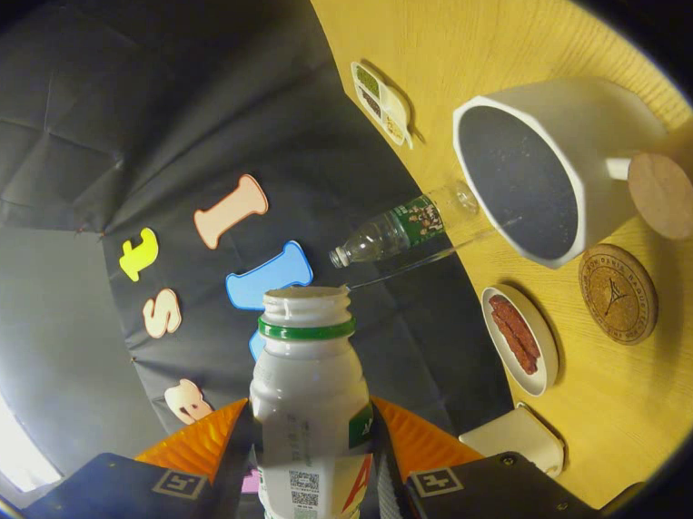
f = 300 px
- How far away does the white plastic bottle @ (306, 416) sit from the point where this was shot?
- Approx. 0.093 meters.
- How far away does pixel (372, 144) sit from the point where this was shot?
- Approx. 0.791 meters.
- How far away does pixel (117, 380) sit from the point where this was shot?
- Approx. 0.939 meters.
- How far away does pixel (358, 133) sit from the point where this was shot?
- Approx. 0.796 meters.
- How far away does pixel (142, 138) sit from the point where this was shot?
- Approx. 0.691 meters.
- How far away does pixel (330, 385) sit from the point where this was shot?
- Approx. 0.098 meters.
